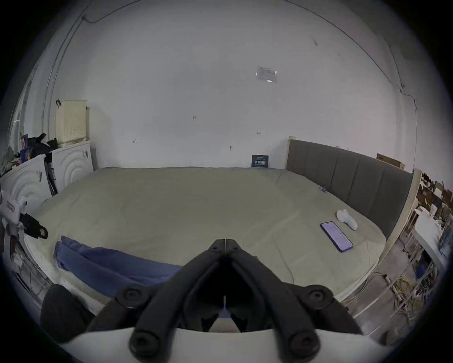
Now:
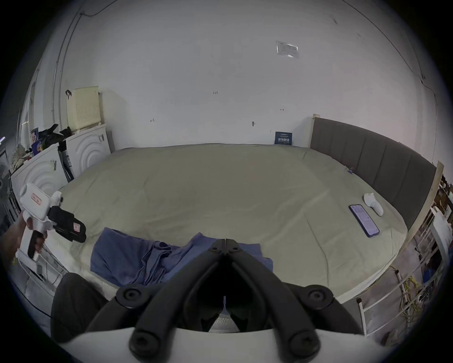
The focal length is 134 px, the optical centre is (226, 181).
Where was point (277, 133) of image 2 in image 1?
[253, 156]
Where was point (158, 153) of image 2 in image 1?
[139, 175]
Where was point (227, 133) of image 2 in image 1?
[206, 157]
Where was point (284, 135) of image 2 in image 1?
[261, 157]
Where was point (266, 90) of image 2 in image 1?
[244, 115]
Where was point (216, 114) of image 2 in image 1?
[195, 137]
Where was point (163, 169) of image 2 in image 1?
[143, 191]
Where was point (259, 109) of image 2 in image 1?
[237, 133]
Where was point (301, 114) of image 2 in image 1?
[277, 137]
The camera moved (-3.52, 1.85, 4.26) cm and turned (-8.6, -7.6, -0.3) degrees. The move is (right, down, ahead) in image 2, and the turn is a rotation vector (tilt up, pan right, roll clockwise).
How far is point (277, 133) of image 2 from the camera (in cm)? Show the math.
Match in image 1: (253, 156)
Lens distortion: small
Without the rotation = (253, 156) rotated by (8.6, 7.6, 0.3) degrees = (274, 133)
Shift in x = 274 − 277 = -3 px, too small to triangulate
Estimated depth ≈ 117.0 cm
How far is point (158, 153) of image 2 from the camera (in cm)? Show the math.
Match in image 1: (139, 175)
Lens distortion: too large to triangulate
Estimated depth ≈ 93.6 cm
